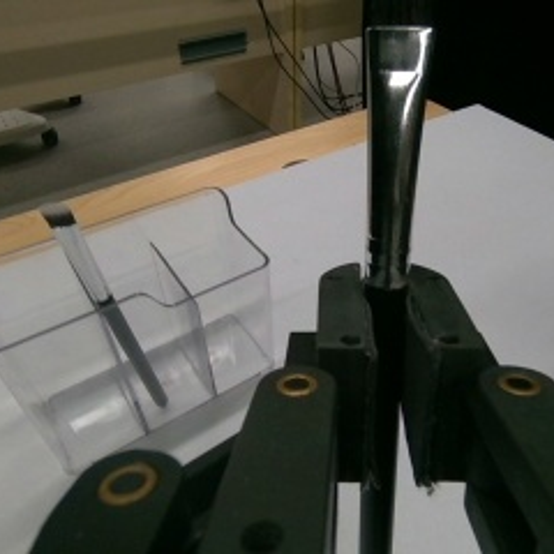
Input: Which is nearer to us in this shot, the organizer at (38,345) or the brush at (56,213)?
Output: brush
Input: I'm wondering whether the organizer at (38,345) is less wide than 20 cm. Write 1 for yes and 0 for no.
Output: 1
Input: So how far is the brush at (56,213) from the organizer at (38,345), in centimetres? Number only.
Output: 6.1
